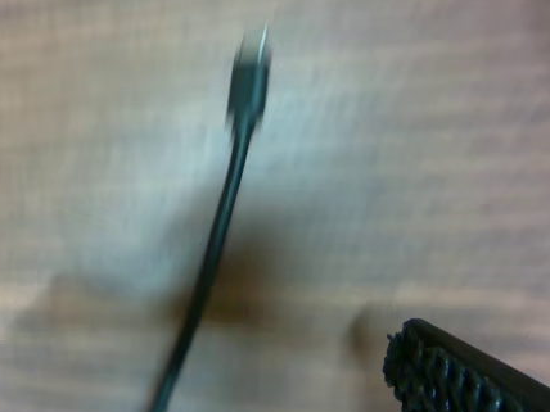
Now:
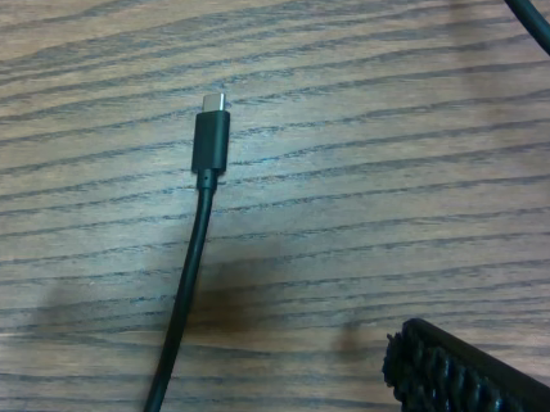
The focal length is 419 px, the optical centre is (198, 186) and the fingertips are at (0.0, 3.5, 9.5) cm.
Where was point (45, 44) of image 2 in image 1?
out of view
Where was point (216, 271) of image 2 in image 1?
[239, 251]
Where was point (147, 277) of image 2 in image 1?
[166, 256]
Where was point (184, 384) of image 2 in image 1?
[193, 381]
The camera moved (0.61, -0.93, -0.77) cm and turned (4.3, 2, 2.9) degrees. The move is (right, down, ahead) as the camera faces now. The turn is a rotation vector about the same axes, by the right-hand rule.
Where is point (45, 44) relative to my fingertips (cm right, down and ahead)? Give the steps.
Match in image 1: out of view, so can't triangulate
Depth ≈ 15.1 cm
Right of the camera = (x - centre x) · depth / focal length = (45 - 198) · 15.1 / 419 = -5.5 cm
Down from the camera = (y - centre y) · depth / focal length = (44 - 186) · 15.1 / 419 = -5.1 cm
From the fingertips = (right, down, depth) - fingertips = (-5.5, -5.1, 15.1) - (0.0, 3.5, 9.5) = (-5.5, -8.6, 5.6) cm
Between the fingers? no
